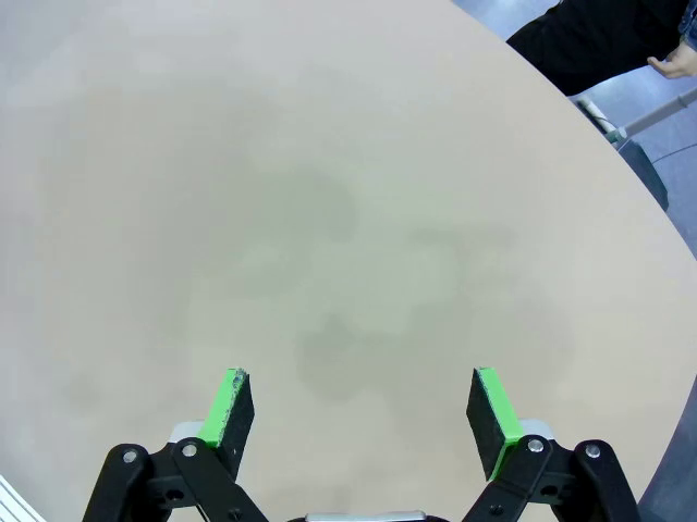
So how far away from us is the surface at column 274, row 70 in this picture?
Around 271 millimeters.
From this vantage point, how far off is the surface at column 528, row 318?
Around 281 millimeters.
I need to know: is the surface at column 625, row 342 nearer the camera than the surface at column 188, row 460 is?
Nope.
